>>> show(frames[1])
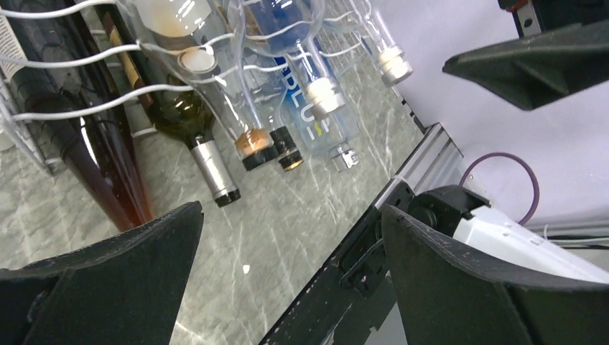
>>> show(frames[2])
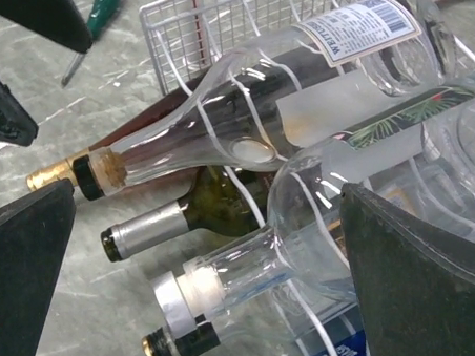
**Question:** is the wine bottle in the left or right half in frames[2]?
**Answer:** right

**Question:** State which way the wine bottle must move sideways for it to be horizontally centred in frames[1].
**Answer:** right

